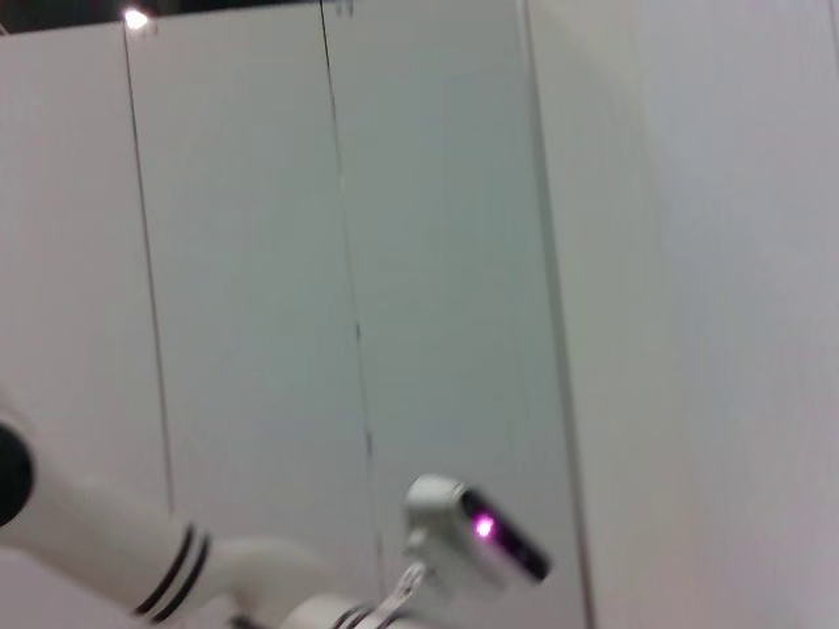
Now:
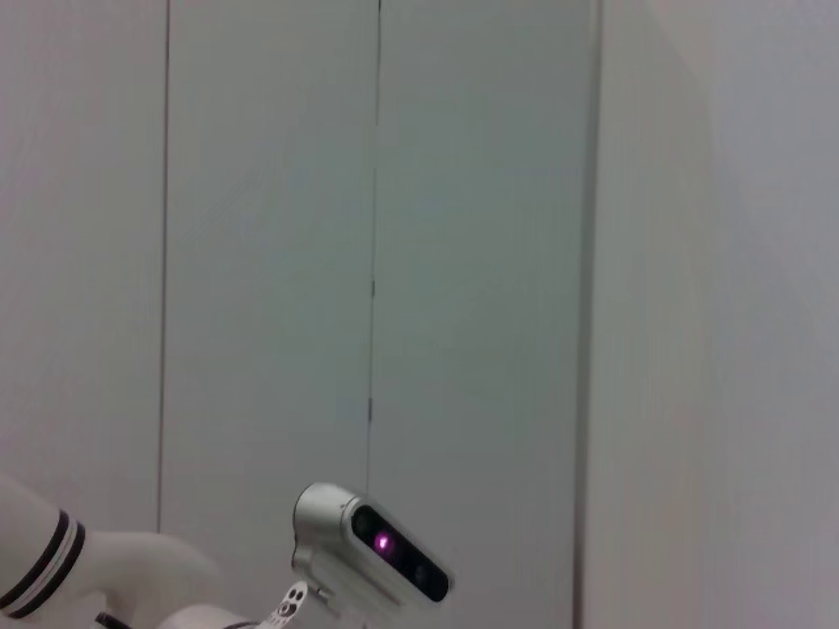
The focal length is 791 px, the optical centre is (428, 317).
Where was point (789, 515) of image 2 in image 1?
[770, 453]
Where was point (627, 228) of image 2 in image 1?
[588, 230]
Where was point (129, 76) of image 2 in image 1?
[107, 153]
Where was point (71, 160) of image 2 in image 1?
[61, 238]
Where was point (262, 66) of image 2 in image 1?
[232, 128]
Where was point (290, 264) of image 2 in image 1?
[281, 306]
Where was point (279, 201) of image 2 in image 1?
[264, 249]
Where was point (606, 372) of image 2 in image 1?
[588, 365]
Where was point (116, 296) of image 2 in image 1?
[119, 360]
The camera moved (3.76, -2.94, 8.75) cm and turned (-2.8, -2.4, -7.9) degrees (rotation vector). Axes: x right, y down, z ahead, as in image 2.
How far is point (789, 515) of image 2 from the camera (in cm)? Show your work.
Match in image 1: (770, 453)
Lens distortion: small
Without the rotation = (770, 453) rotated by (2.8, 2.4, 7.9) degrees = (787, 464)
Shift in y = 464 - 515 = -51 px
Pixels from centre = 464 - 317 = 147 px
Depth = (focal length * move down - pixels from centre * move ahead) / shift = (791 * (-2.94) - 147 * 8.75) / (-51) = (-2325.54 - 1286.25) / (-51) = -3611.79 / (-51) = 70.8 cm
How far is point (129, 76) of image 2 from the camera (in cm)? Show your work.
Match in image 1: (107, 153)
Lens distortion: small
Without the rotation = (107, 153) rotated by (2.8, 2.4, 7.9) degrees = (169, 75)
Shift in x = 169 - 129 = 40 px
Pixels from centre = 169 - 428 = -259 px
Depth = (focal length * move right - pixels from centre * move ahead) / shift = (791 * 3.76 - (-259) * 8.75) / 40 = (2974.16 - (-2266.25)) / 40 = 5240.41 / 40 = 131.0 cm
